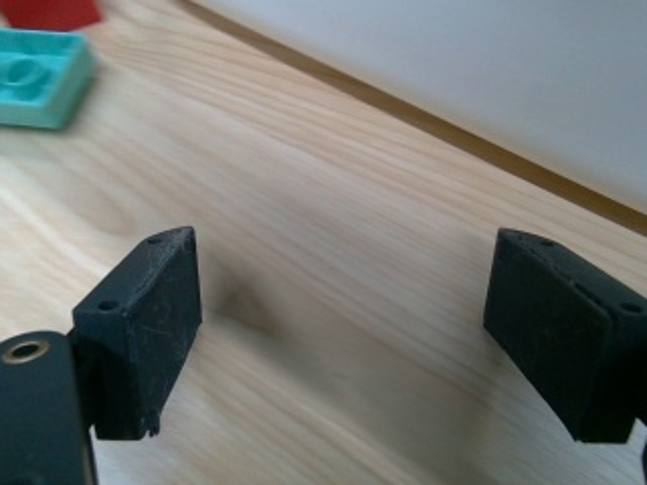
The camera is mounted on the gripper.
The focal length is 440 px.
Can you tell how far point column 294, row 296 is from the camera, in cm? 10.9 cm
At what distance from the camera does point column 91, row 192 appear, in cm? 12.4 cm
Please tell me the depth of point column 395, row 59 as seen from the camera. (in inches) 4.6 in
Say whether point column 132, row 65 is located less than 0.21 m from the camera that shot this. yes
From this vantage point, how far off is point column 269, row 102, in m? 0.140 m
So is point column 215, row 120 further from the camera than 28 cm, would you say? no
